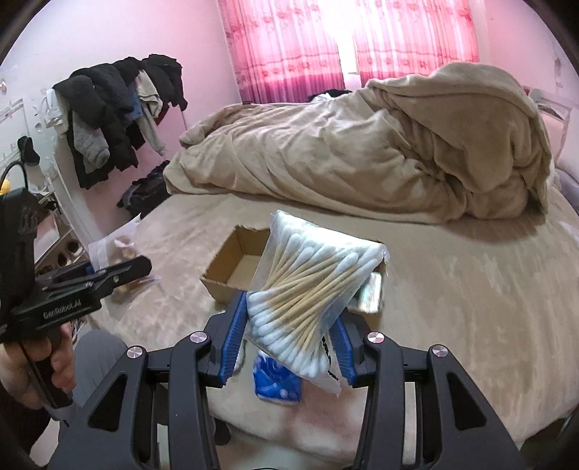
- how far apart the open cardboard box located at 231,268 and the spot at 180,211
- Approximately 378 mm
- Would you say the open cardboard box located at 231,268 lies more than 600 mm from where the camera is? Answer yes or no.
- No
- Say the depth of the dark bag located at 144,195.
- Approximately 1327 mm
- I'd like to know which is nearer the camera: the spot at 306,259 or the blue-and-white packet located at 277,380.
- The spot at 306,259
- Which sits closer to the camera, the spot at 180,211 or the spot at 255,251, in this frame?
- The spot at 255,251
